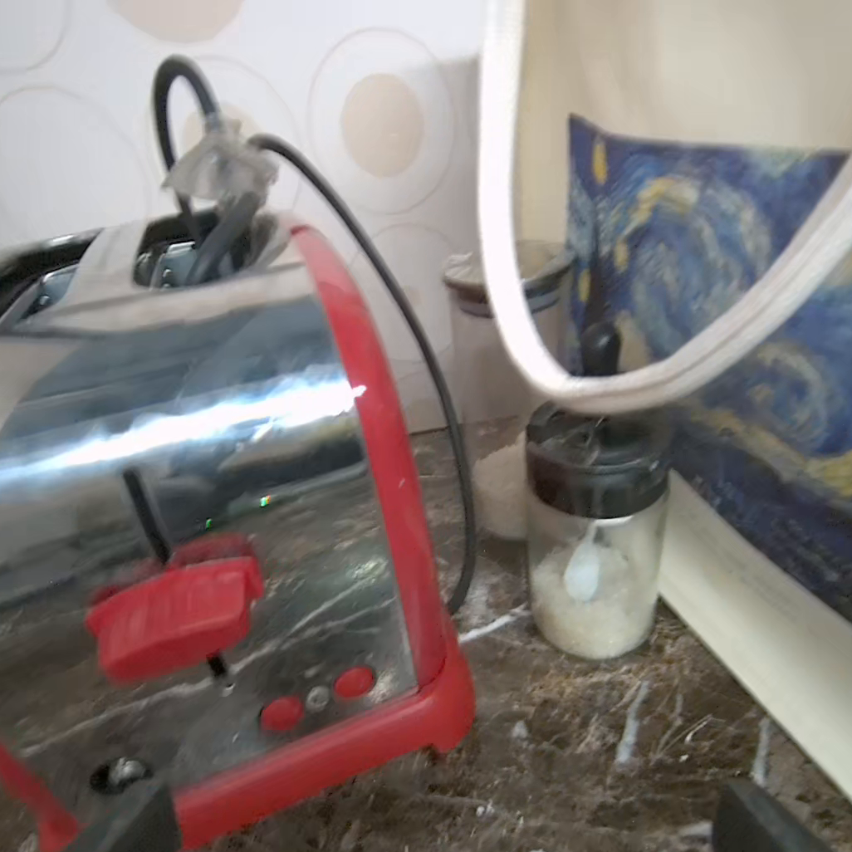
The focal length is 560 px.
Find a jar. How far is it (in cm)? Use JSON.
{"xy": [593, 461], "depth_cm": 21.9}
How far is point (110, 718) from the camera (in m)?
0.180
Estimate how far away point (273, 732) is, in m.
0.208
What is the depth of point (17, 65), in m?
0.348
